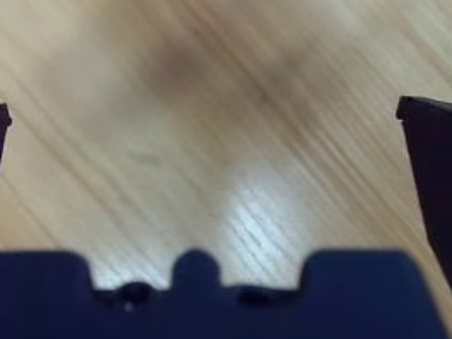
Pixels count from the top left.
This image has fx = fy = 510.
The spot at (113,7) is 0.0 cm above the work surface.
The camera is 21.9 cm above the work surface.
